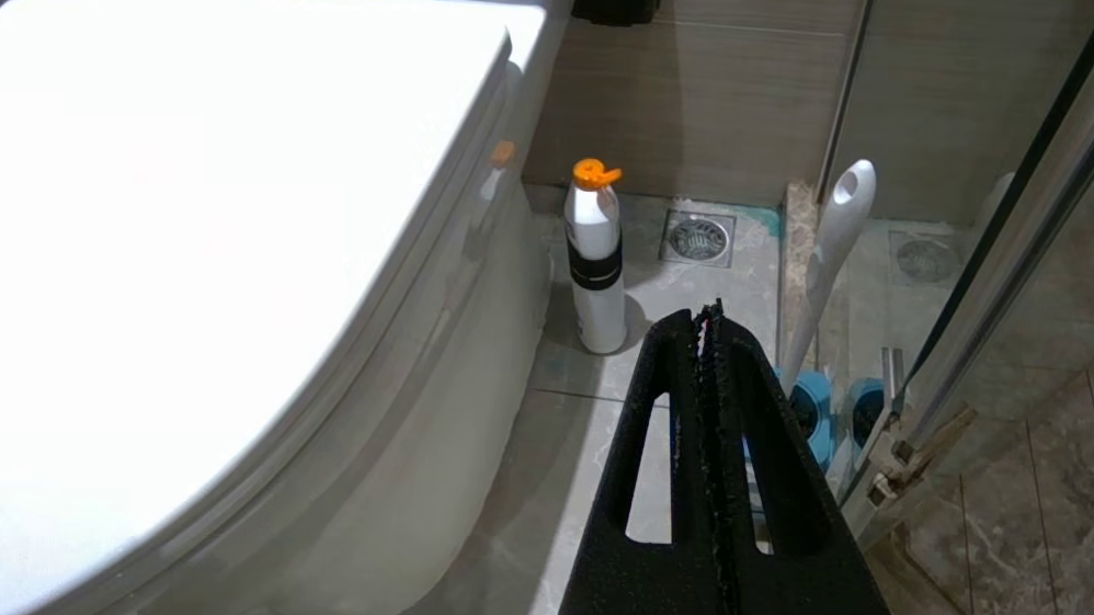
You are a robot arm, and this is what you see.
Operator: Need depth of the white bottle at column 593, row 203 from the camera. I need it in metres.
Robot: 0.68 metres.
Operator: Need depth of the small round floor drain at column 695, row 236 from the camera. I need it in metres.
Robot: 0.97 metres.
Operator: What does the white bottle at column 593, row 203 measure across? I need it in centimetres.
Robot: 6 centimetres.
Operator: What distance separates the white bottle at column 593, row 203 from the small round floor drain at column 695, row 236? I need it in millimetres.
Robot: 313 millimetres.
